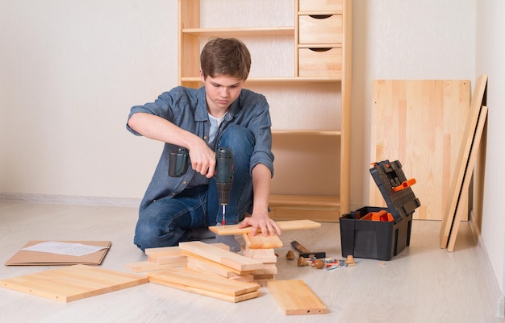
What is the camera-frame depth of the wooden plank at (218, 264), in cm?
237.3
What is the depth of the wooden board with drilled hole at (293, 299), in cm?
214.6
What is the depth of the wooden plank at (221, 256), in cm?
237.3
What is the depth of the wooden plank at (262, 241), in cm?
243.0
